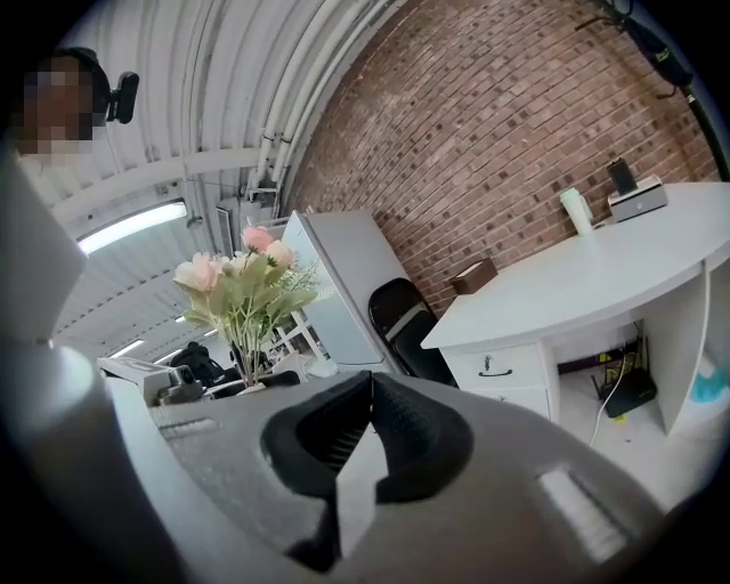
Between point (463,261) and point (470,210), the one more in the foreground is point (470,210).
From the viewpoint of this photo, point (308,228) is 82.7 cm away.
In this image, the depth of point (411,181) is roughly 96.1 cm.
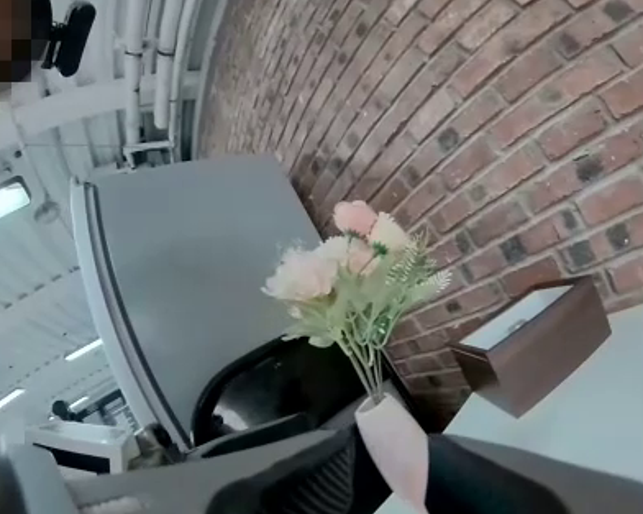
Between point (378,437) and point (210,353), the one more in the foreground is point (378,437).
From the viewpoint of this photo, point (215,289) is 53.2 cm away.
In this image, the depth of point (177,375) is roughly 42.1 cm.
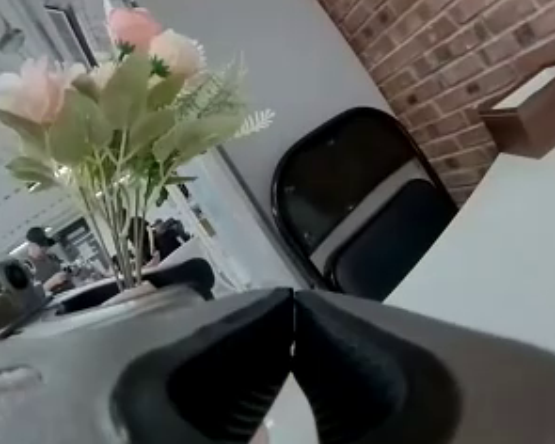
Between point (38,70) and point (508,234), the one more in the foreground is point (38,70).
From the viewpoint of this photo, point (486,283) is 29.3 cm away.
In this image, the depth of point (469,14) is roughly 45.8 cm.
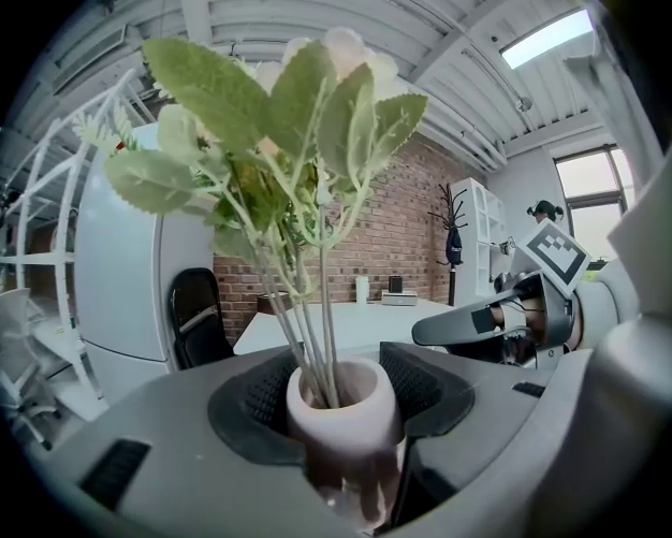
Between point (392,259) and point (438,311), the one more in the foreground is point (438,311).
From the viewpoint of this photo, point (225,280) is 95.4 cm away.
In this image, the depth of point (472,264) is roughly 130.2 cm.
